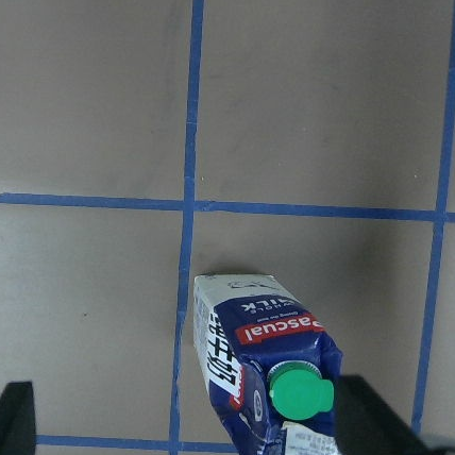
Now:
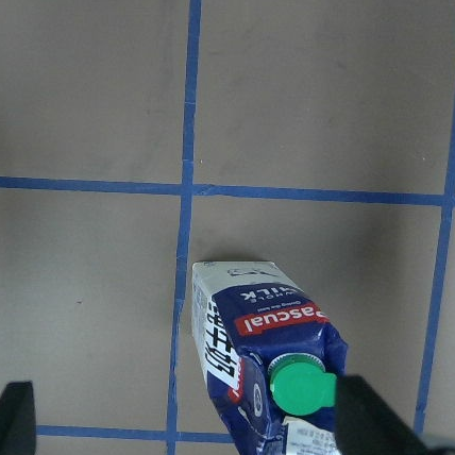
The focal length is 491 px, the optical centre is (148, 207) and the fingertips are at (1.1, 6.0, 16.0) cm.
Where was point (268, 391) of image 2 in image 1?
[268, 397]
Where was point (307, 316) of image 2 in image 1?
[304, 325]
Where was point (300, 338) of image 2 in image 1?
[298, 347]
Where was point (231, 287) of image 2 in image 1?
[231, 299]
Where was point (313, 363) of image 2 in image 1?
[310, 370]
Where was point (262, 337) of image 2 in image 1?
[261, 346]
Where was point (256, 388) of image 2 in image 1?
[256, 394]
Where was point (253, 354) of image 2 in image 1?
[253, 362]
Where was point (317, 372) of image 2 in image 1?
[314, 379]
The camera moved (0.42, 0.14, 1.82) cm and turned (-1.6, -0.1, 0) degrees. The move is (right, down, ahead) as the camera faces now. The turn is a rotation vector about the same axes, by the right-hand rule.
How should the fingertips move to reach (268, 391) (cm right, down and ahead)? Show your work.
Same point in image 1: (268, 397)
Lens distortion: small, but the shift is too small to rely on once the turn is undone
Depth ≈ 27.0 cm
Right of the camera = (x - centre x) * depth / focal length = (268 - 148) * 27.0 / 491 = 6.6 cm
Down from the camera = (y - centre y) * depth / focal length = (391 - 207) * 27.0 / 491 = 10.1 cm
From the fingertips = (right, down, depth) - fingertips = (6.6, 10.1, 27.0) - (1.1, 6.0, 16.0) = (5.5, 4.1, 11.0) cm
Between the fingers? no
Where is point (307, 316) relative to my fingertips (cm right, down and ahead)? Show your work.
Same point in image 1: (304, 325)
Lens distortion: small
Without the rotation = (304, 325) rotated by (1.6, 0.1, 0) degrees = (304, 311)
Parallax in y = 311 - 316 = -5 px, too small to triangulate
Depth ≈ 28.9 cm
Right of the camera = (x - centre x) * depth / focal length = (307 - 148) * 28.9 / 491 = 9.4 cm
Down from the camera = (y - centre y) * depth / focal length = (316 - 207) * 28.9 / 491 = 6.4 cm
From the fingertips = (right, down, depth) - fingertips = (9.4, 6.4, 28.9) - (1.1, 6.0, 16.0) = (8.3, 0.4, 12.9) cm
Between the fingers? no
